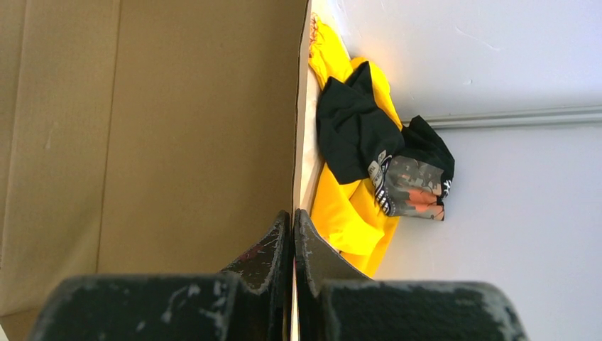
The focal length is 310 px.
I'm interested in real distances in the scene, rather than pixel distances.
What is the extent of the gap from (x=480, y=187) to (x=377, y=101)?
0.287 metres

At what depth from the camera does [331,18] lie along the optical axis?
1.875 ft

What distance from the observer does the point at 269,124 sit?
185 millimetres

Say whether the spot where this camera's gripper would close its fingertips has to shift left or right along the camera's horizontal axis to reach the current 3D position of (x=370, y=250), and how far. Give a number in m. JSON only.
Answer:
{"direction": "right", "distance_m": 0.117}

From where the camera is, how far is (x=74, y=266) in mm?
241

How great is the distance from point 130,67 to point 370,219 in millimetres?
451

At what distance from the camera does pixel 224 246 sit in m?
0.187

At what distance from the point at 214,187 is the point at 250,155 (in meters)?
0.033

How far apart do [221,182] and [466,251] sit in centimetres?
57.1

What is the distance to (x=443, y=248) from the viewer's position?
24.50 inches

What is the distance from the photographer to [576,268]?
0.506m

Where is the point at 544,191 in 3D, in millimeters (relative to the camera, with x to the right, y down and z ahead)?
(471, 36, 588)

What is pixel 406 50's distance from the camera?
24.28 inches

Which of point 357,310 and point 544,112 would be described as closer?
point 357,310

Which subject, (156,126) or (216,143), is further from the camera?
(156,126)

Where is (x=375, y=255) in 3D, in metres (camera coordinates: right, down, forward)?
(0.153, 0.171, 0.634)

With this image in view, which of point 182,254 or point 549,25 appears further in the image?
point 549,25

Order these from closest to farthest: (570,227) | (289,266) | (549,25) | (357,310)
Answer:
1. (357,310)
2. (289,266)
3. (549,25)
4. (570,227)

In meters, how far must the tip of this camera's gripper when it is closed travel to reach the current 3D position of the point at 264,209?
0.033

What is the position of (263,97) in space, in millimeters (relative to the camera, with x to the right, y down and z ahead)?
(-24, -46, 189)

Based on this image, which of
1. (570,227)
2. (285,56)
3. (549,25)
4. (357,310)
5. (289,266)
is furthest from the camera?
(570,227)

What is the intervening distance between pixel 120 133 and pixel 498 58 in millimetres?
640

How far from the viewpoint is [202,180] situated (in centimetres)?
20.2

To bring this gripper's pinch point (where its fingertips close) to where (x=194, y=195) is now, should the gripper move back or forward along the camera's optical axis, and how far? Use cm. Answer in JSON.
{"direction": "forward", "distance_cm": 5.4}

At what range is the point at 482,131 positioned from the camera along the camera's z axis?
71.3 cm

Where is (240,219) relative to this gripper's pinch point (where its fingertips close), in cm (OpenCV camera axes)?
(-3.3, 0.8, 3.6)

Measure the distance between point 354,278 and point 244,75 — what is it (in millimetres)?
158
